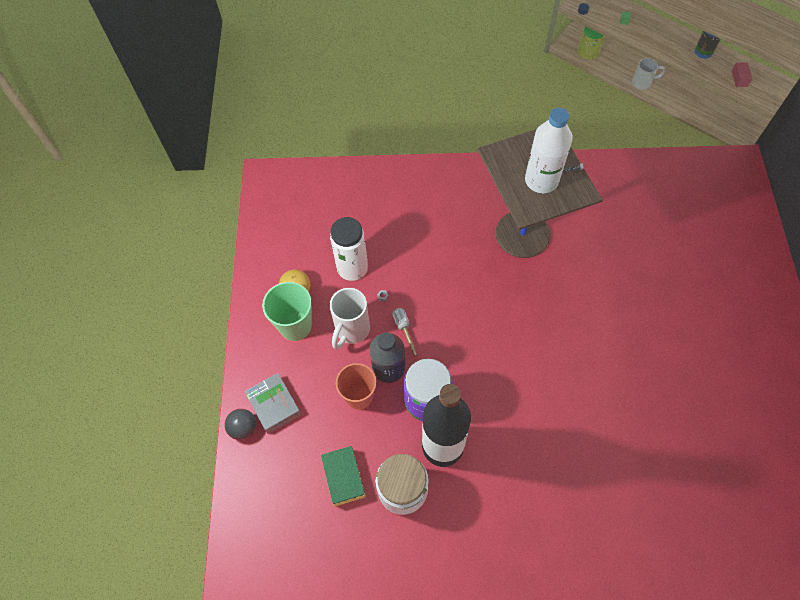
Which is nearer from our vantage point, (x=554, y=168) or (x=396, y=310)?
(x=554, y=168)

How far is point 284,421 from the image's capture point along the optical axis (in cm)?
129.2

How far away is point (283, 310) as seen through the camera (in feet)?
4.525

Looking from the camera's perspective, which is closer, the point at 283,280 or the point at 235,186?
the point at 283,280

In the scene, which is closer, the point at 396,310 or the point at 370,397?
the point at 370,397

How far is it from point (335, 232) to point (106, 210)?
1.369m

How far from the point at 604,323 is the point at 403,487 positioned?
0.524 metres

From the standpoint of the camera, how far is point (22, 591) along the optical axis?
1847 millimetres

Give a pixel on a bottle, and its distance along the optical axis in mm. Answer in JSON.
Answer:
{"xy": [549, 152], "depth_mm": 1156}

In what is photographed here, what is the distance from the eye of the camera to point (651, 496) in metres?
1.236

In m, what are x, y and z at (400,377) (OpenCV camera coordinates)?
(0.001, 0.147, 1.336)

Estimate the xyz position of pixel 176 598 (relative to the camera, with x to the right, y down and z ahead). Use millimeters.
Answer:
(-580, 774, 1832)

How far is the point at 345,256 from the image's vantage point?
133.8 centimetres

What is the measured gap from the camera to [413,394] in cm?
120.4

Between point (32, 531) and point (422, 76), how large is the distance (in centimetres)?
192.4

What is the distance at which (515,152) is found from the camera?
129.9 cm

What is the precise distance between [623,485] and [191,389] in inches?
51.56

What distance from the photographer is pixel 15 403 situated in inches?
81.56
